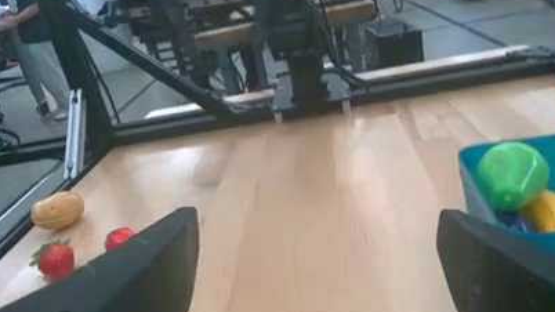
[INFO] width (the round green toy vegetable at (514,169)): 49 mm.
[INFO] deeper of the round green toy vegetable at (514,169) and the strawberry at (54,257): The strawberry.
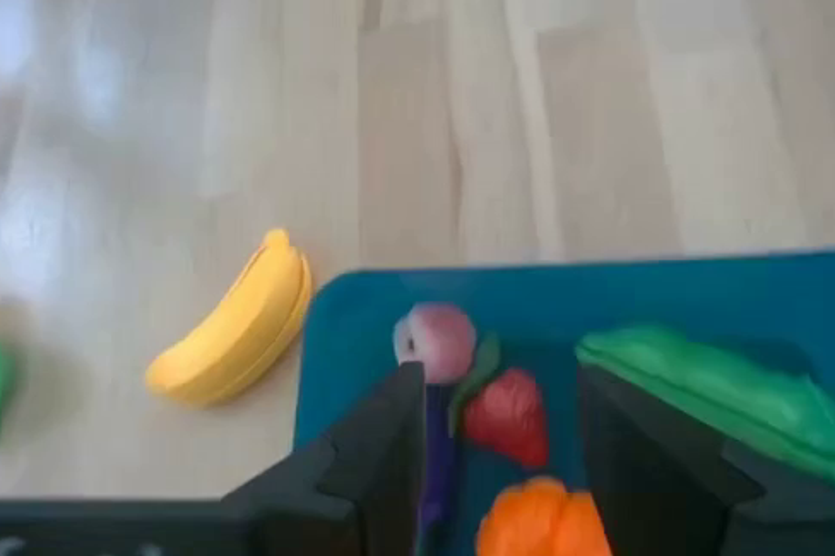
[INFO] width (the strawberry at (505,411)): 29 mm.
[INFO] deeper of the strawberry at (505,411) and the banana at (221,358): The banana.
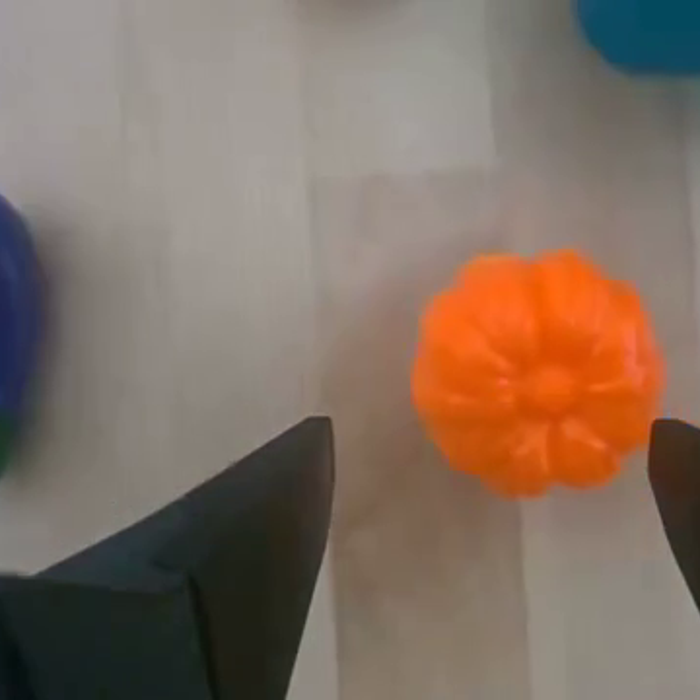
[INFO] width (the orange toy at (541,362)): 51 mm.
